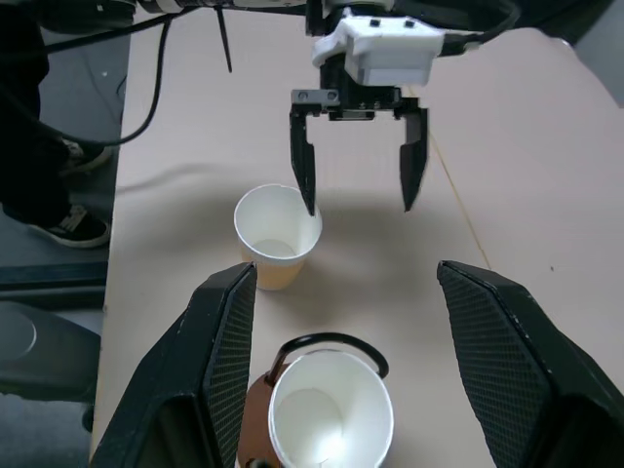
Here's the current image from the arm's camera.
The estimated depth of the spot at (320, 278) from the camera is thirty-nine centimetres.
The estimated depth of the spot at (464, 235) from the camera is forty-five centimetres.
The estimated depth of the spot at (461, 282) from the camera is nine centimetres.
The estimated depth of the spot at (319, 225) from the camera is thirty-two centimetres.
The estimated depth of the spot at (413, 66) from the camera is twenty centimetres.
